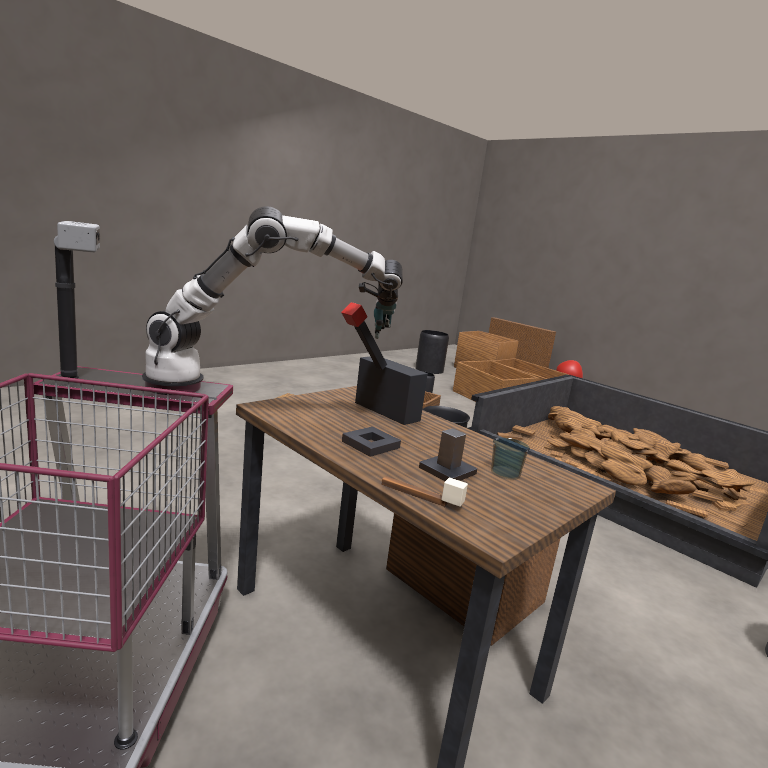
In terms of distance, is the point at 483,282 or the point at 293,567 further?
the point at 483,282

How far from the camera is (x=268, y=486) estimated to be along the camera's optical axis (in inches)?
112.11

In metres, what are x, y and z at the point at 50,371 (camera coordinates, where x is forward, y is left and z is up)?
(3.953, 2.522, 0.095)

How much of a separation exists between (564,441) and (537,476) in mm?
2135

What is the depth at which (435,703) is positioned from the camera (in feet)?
5.39

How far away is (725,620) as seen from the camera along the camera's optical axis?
221.6 cm

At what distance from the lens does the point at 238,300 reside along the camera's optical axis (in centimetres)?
488.9

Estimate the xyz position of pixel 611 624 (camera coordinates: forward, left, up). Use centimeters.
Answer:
(210.4, -91.5, -96.8)

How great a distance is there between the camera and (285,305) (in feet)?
17.29

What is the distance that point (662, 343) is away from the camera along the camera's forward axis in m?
5.54

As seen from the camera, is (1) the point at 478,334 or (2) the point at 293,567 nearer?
(2) the point at 293,567

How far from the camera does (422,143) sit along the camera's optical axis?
596.0 centimetres

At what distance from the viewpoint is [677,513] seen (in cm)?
268.6

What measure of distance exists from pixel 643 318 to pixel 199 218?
458.3 centimetres

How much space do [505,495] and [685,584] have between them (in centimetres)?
162.5

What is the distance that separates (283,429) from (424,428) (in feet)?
1.60

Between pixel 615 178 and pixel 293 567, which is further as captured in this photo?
pixel 615 178

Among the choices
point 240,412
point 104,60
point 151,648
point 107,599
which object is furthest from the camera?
point 104,60

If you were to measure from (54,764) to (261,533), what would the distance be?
4.115ft

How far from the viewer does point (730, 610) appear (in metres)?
2.29

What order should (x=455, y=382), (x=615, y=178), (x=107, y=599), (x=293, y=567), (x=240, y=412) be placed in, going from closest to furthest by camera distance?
(x=107, y=599) < (x=240, y=412) < (x=293, y=567) < (x=455, y=382) < (x=615, y=178)

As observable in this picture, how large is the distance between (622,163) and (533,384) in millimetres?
3214

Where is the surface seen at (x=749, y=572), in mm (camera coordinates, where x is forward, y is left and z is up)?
(2492, -1742, -898)
